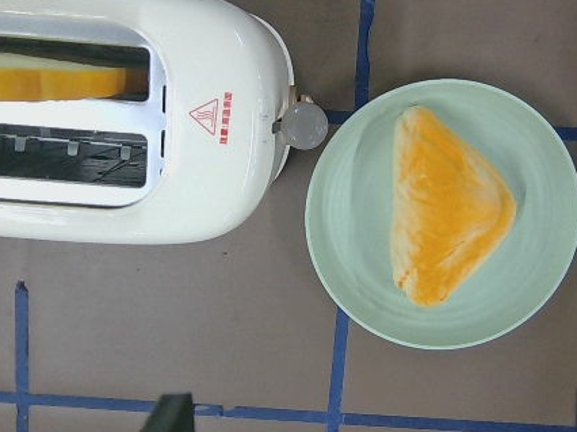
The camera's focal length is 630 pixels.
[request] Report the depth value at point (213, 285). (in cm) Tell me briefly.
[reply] The distance between the lens and point (213, 285) is 49.3 cm.
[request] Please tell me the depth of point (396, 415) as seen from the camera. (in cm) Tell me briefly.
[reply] In this image, the depth of point (396, 415) is roughly 51.0 cm.
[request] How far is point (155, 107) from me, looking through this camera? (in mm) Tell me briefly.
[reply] Seen from the camera, point (155, 107) lies at a depth of 309 mm.
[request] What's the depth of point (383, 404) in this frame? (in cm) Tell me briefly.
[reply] Point (383, 404) sits 50.8 cm from the camera.
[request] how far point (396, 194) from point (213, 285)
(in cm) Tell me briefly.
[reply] Point (396, 194) and point (213, 285) sit about 16.0 cm from each other.
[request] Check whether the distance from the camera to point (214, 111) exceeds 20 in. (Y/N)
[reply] N
